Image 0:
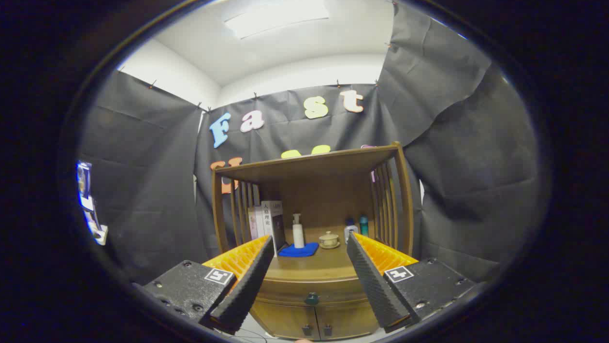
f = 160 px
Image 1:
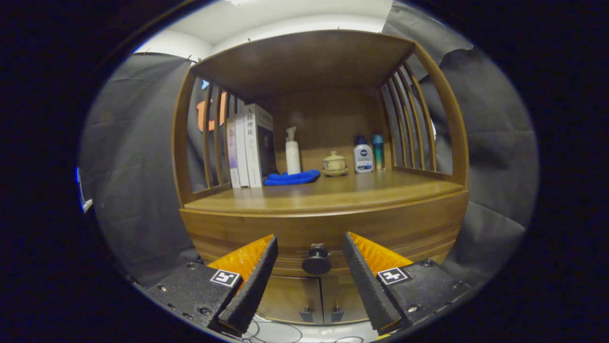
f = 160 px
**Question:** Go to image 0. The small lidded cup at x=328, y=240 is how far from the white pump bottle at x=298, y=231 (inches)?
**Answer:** 5.4 inches

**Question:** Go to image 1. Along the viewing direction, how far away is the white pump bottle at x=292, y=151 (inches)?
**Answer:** 19.5 inches

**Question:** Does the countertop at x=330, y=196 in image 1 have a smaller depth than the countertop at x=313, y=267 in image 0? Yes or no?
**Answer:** yes

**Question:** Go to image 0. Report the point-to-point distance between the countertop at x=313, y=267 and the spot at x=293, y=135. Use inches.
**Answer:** 41.4 inches

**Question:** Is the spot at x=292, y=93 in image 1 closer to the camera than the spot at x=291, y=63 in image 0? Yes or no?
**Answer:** yes

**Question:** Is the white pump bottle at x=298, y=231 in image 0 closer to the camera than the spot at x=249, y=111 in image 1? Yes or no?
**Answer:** no

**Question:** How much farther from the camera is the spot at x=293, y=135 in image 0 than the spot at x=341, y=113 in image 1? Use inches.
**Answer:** 27.0 inches

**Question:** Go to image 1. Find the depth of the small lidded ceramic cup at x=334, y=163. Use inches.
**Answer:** 17.9 inches

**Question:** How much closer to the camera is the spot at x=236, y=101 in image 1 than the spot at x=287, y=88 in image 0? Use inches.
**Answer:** 36.8 inches

